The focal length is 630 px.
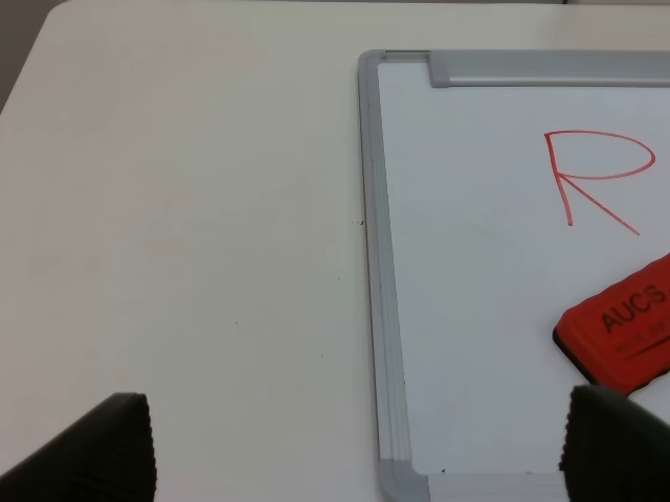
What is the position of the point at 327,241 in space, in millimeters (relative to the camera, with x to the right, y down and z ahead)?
(-4, -4, 438)

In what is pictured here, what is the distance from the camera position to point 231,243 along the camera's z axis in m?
0.44

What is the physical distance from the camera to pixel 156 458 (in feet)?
1.12

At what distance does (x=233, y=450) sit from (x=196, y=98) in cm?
30.2

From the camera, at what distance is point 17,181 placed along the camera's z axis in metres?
0.47

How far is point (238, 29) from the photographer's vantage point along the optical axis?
0.59 metres

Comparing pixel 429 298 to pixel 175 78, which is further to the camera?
pixel 175 78

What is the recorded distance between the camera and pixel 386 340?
0.39 metres

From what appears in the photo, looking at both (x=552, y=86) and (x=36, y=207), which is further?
(x=552, y=86)

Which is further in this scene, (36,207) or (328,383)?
(36,207)

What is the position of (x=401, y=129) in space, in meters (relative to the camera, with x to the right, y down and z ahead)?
(0.055, -0.094, 0.509)

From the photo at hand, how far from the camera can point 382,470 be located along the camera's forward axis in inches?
13.40

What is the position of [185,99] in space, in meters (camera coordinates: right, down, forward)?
(-0.122, -0.122, 0.529)

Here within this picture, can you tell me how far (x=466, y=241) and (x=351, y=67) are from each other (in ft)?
0.69

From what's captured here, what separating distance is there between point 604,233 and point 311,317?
0.699 ft

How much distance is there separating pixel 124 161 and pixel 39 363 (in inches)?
6.70

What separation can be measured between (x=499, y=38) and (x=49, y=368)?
1.523 ft

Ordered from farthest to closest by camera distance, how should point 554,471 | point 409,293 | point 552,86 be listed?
point 552,86 → point 409,293 → point 554,471

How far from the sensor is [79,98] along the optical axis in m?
0.53

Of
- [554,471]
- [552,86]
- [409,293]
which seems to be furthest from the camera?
[552,86]

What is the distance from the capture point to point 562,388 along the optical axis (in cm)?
37.2

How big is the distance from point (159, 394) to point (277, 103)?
0.27m

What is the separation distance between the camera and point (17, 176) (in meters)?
0.47
